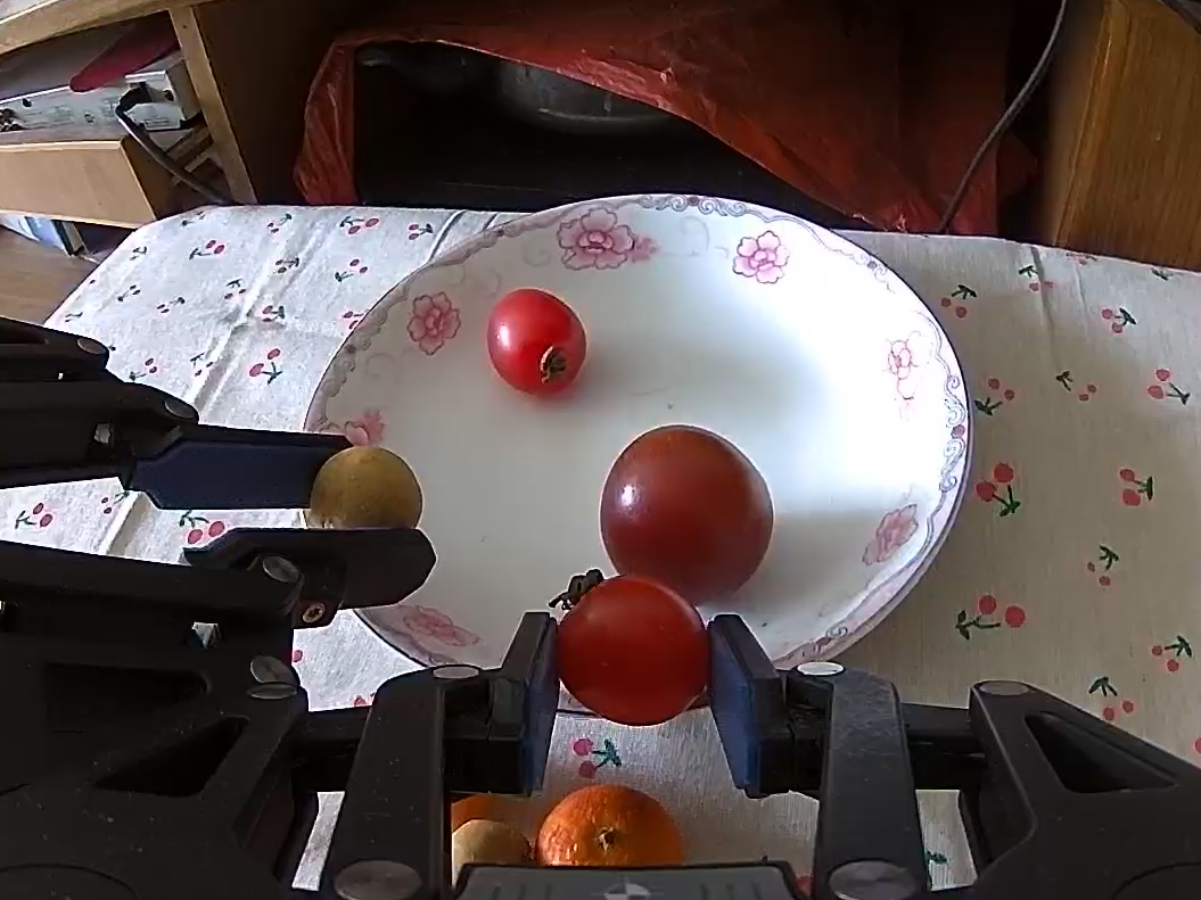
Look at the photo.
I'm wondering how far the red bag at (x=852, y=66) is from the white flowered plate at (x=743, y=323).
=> about 7.4 in
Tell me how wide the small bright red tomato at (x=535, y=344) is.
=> about 1.2 in
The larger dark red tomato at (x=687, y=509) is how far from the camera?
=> about 7.4 in
